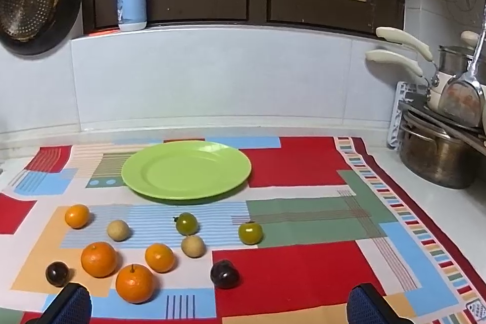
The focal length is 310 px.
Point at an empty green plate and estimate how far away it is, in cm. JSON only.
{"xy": [185, 171], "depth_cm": 53.9}
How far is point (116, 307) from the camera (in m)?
0.29
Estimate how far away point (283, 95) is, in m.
0.62
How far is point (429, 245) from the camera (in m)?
0.36
